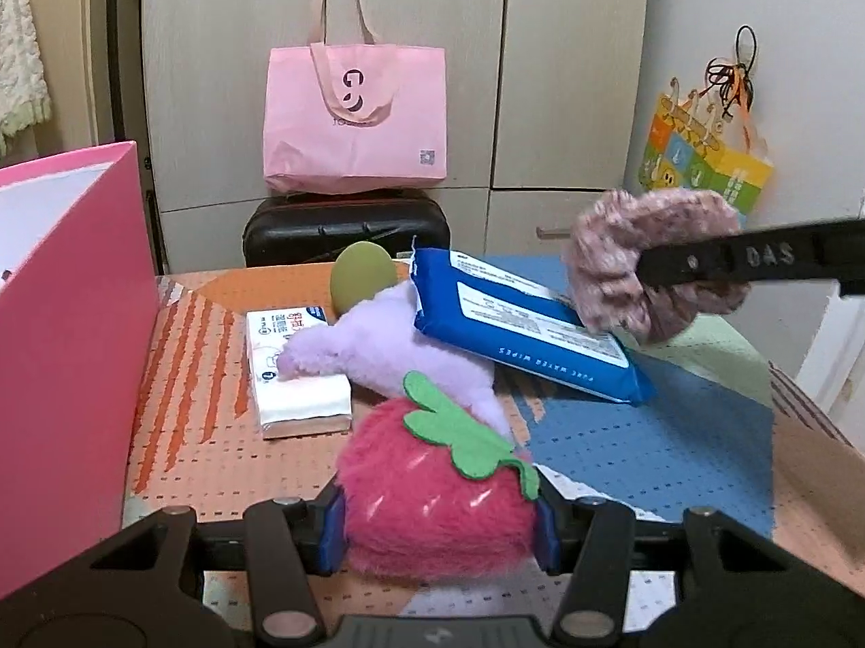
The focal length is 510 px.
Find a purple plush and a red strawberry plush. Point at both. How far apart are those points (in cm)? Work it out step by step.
Purple plush: pixel (373, 346), depth ≈ 21.5 cm
Red strawberry plush: pixel (422, 521), depth ≈ 12.4 cm
Difference across the image ≈ 5.1 cm
Depth difference = 21.5 - 12.4 = 9.1 cm
Distance = √(difference across the image² + depth difference²) = √(5.1² + 9.1²) = 10.4 cm
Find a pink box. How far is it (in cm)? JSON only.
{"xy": [7, 474], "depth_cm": 8.7}
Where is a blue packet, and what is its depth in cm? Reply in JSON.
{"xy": [480, 309], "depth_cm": 22.5}
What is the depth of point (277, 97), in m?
0.754
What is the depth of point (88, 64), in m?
0.750
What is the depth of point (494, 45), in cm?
87.0
